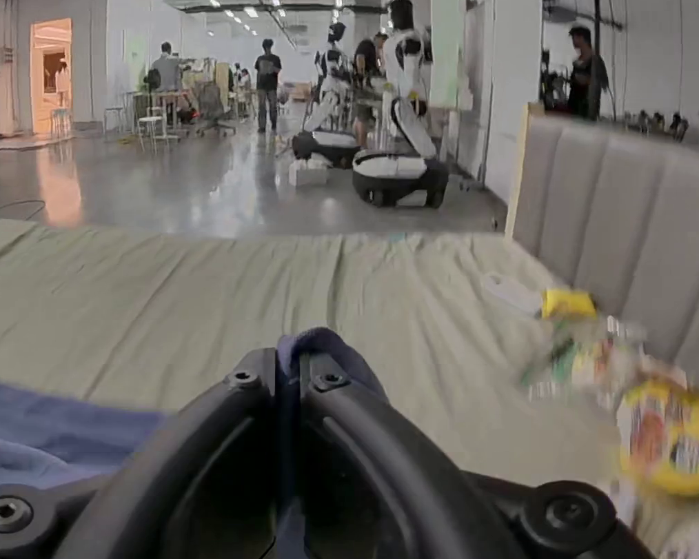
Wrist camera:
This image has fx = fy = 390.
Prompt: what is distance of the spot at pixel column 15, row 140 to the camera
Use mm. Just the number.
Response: 4623

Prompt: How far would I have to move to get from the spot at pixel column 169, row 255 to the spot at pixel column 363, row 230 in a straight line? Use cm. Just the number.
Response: 170.5

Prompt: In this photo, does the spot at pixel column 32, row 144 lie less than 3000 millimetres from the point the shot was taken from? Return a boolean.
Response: False

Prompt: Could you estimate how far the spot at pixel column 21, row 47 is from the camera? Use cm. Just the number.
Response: 452.9

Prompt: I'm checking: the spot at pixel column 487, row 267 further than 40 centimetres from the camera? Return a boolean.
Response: True

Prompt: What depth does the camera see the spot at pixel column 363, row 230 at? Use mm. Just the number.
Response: 2436

